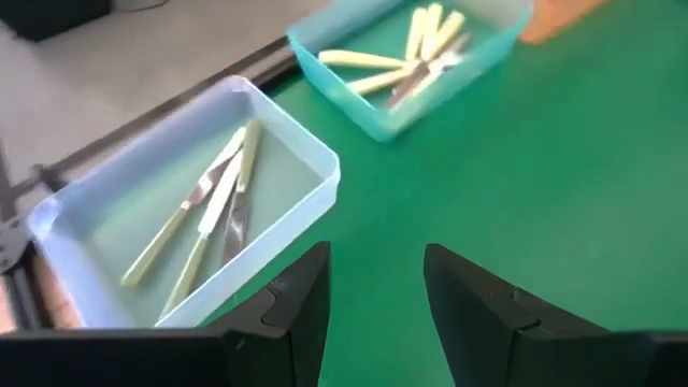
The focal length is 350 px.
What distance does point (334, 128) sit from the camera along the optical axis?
17.24 inches

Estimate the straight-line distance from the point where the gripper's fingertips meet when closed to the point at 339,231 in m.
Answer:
0.267

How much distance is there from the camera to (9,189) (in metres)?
0.444

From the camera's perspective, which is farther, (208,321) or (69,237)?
(69,237)

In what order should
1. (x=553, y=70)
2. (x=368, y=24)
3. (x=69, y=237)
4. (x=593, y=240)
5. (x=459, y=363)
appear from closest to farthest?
(x=459, y=363)
(x=593, y=240)
(x=69, y=237)
(x=553, y=70)
(x=368, y=24)

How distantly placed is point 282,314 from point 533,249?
13.69 inches

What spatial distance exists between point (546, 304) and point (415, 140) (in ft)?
1.205

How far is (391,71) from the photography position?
469 mm

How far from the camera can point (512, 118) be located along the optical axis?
1.388 ft

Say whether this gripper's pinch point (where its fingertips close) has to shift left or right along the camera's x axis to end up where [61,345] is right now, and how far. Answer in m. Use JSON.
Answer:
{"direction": "left", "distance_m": 0.039}

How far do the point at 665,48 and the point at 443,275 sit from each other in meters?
0.582

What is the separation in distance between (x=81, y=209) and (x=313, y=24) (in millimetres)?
352

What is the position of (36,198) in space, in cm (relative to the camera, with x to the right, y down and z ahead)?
(-38.7, 0.2, 42.9)

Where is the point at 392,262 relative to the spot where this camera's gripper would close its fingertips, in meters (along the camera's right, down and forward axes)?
(0.036, 0.048, 0.245)

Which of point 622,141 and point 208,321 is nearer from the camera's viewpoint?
point 208,321

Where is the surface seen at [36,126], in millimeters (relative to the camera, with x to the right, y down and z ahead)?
(-463, -105, 512)

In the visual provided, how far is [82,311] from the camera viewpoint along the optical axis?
31.9cm

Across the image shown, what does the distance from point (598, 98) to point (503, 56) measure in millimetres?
126

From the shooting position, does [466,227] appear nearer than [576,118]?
Yes

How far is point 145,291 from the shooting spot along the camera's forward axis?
36.0cm

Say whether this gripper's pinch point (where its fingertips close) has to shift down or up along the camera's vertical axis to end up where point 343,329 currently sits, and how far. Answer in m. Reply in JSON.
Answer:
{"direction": "down", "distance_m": 0.107}

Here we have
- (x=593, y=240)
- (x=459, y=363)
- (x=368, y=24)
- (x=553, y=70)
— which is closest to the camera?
(x=459, y=363)

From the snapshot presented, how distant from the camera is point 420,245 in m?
0.359

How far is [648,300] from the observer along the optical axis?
0.315 metres

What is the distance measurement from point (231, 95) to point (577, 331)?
0.414 m

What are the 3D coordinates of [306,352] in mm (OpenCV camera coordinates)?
(-8, 32, 71)

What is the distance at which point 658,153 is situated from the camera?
1.264 feet
